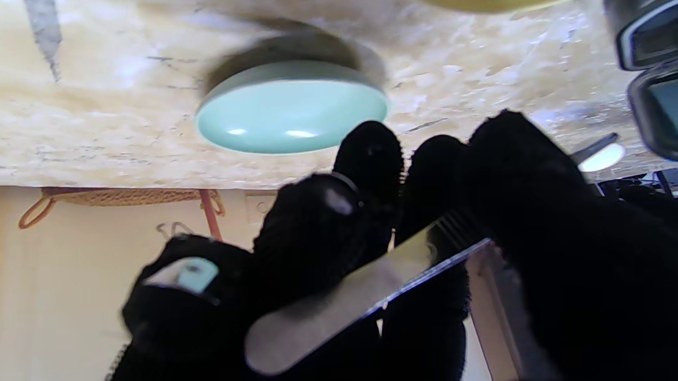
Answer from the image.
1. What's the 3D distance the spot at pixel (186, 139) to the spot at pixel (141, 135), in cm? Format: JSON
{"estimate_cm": 2.8}
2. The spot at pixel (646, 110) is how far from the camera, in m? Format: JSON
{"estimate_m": 0.164}
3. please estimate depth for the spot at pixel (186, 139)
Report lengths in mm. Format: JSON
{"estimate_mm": 239}
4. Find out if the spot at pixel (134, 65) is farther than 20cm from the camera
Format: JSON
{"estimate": false}
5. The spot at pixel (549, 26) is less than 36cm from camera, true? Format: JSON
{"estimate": true}
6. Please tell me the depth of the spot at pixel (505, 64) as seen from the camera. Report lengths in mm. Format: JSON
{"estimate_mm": 189}
